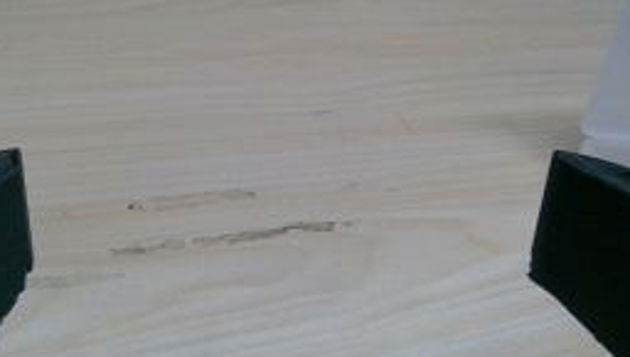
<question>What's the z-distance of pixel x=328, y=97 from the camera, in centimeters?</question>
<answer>In this image, the depth of pixel x=328, y=97 is roughly 31.6 centimeters.</answer>
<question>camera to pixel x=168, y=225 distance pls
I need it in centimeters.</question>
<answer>Along the camera's viewing axis, pixel x=168, y=225 is 22.4 centimeters out.</answer>
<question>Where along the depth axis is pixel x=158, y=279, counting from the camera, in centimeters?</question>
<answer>Pixel x=158, y=279 sits 20.3 centimeters from the camera.</answer>
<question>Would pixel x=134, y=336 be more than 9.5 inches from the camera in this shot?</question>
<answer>no</answer>
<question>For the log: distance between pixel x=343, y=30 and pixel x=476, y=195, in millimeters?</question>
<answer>As the crow flies, pixel x=343, y=30 to pixel x=476, y=195 is 170 millimeters.</answer>
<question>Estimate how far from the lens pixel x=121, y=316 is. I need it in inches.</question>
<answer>The z-distance from the camera to pixel x=121, y=316 is 7.4 inches.</answer>
